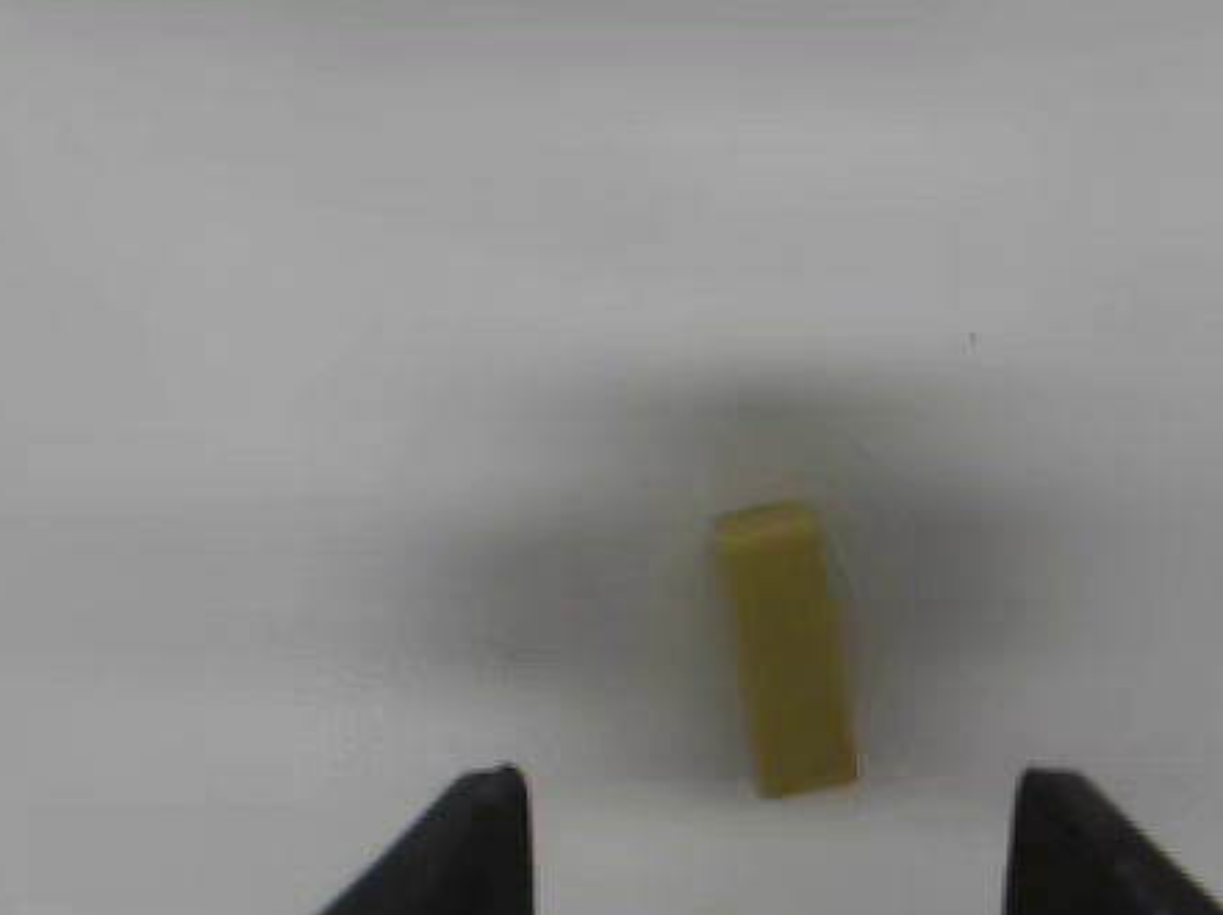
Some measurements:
Report the longest visible dimension of the eraser. (Unit: cm) Answer in a sentence.

At its longest, the eraser measures roughly 3.5 centimeters.

